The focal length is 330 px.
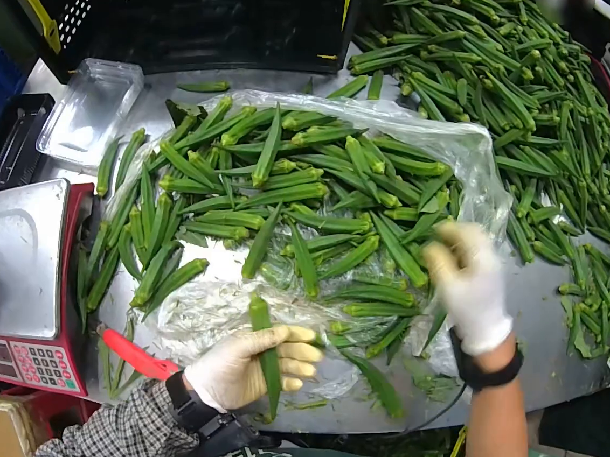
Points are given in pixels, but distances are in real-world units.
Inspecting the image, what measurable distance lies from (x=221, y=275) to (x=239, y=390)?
0.20 meters

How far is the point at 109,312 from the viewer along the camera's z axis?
41.8 cm

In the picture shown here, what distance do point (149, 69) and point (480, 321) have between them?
66.8cm

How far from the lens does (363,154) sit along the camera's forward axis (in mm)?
441

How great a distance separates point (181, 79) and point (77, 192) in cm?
28.2

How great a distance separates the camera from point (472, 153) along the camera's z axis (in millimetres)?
427

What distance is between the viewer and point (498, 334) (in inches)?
10.37

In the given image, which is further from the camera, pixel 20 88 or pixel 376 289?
pixel 20 88

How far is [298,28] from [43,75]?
2.024 feet

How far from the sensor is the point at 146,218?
439mm

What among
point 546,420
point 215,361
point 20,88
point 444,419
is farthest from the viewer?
point 546,420

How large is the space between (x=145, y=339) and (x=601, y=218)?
962mm

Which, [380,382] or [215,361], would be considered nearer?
[215,361]

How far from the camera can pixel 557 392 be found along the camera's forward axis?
1.453 ft

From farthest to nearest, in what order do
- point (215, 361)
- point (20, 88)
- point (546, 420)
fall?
point (546, 420)
point (20, 88)
point (215, 361)

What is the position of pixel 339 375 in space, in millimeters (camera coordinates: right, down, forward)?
(50, 203, 426)

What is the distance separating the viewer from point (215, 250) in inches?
18.23

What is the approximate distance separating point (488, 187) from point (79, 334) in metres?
0.62

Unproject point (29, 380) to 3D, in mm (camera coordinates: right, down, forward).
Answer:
(-425, 226, 334)

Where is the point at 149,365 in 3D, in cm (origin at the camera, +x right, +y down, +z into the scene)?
(-21.3, 18.5, 38.7)

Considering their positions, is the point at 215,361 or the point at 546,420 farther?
the point at 546,420

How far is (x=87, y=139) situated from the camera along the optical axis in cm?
50.3

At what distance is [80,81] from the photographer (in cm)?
48.8
